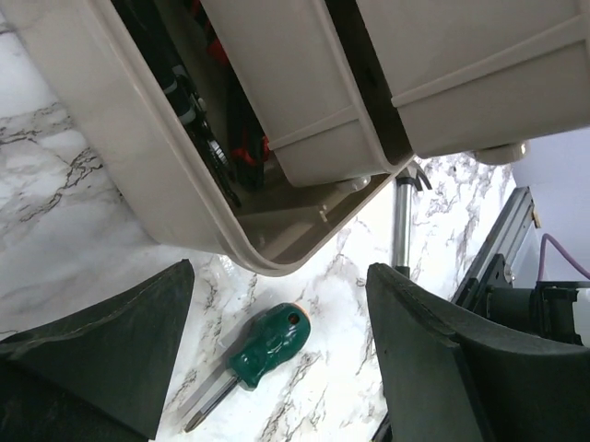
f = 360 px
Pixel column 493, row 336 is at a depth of 7.2 centimetres.
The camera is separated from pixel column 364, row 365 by 32.5 centimetres.
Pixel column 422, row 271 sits 40.8 centimetres from the camera.
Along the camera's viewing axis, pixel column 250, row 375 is 21.5 centimetres out.
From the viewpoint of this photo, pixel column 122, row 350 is 8.7 centimetres away.
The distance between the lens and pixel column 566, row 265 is 70.7 centimetres.
